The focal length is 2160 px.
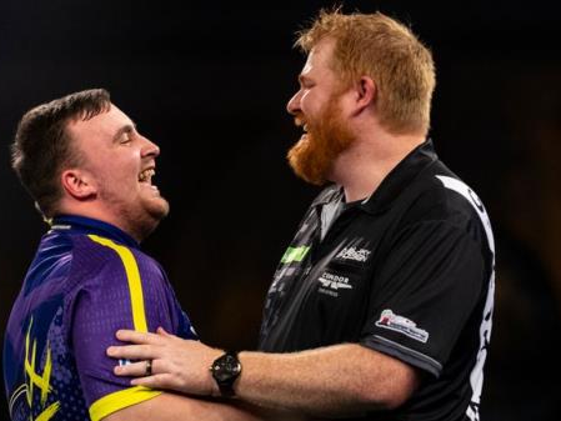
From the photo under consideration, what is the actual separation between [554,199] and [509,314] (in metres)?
0.64

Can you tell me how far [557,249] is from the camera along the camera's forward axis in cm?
1083

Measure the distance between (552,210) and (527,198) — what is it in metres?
0.14

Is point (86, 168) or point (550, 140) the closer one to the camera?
point (86, 168)

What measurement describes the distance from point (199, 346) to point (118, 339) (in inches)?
7.7

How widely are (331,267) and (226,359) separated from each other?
51 centimetres

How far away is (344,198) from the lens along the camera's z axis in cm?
565

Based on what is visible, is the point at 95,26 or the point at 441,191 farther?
the point at 95,26

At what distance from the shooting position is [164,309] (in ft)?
15.8

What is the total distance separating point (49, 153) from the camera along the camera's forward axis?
5233mm

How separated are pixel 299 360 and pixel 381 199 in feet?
2.12

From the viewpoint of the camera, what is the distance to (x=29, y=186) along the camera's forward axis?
17.6 feet

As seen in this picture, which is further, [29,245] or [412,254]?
[29,245]

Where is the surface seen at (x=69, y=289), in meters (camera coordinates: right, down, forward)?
(-0.46, 0.17, 4.72)

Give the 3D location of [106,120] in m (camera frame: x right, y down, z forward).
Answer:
(-0.43, -0.22, 5.35)

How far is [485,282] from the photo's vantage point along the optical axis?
4853mm

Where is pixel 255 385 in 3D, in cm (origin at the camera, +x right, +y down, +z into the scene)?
(-5, 37, 459)

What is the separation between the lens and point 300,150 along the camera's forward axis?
18.5 feet

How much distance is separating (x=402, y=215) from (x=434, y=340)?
0.42 meters

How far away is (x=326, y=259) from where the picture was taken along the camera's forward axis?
517 cm

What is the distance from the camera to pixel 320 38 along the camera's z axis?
18.7ft
